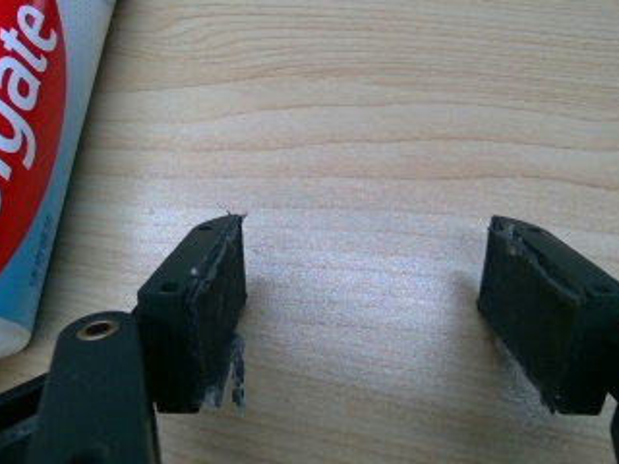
extra camera distance pixel column 163, row 76 compared to pixel column 616, row 163 ... 2.3 centimeters
3D distance between pixel column 302, row 33 and pixel column 322, row 271 ... 9.7 centimeters
farther-by pixel column 322, row 138 vs pixel column 322, row 271 ... 2.1 centimeters
more remote of pixel column 29, row 374 and pixel column 302, row 33 ... pixel column 302, row 33
pixel column 393, row 339 camera depth ... 10.5 centimeters
range pixel column 616, row 163 to pixel column 29, row 374 ... 17.4 centimeters
